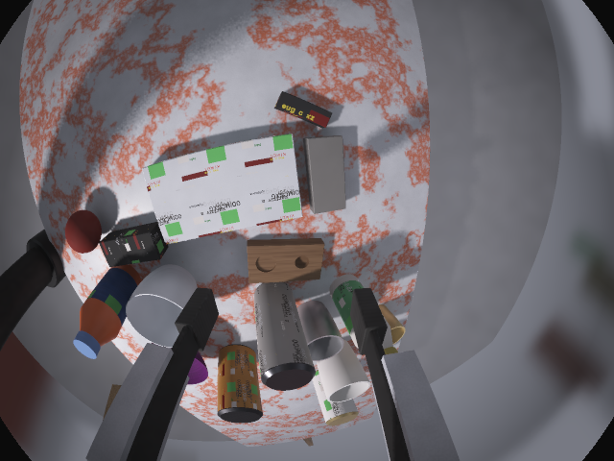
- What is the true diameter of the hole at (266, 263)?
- Around 24 millimeters.
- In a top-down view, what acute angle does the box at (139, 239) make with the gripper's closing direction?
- Around 3°.
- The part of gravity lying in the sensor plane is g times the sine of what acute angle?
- Around 28°.
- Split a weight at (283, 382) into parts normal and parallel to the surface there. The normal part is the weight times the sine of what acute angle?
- Around 90°.
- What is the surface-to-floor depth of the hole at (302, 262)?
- Around 7 millimeters.
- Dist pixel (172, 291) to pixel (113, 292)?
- Around 85 millimeters.
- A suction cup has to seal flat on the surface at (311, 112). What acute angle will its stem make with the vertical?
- Around 0°.
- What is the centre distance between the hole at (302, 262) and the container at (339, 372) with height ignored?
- Around 230 millimeters.
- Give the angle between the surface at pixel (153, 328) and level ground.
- Around 87°.
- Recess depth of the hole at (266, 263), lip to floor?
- Around 3 millimeters.
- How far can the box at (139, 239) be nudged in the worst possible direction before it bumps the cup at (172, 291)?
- Around 15 millimeters.
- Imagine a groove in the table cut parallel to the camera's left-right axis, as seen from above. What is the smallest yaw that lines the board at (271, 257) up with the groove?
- Around 5°.
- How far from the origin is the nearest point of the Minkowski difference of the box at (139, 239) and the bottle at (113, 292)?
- Around 11 millimeters.
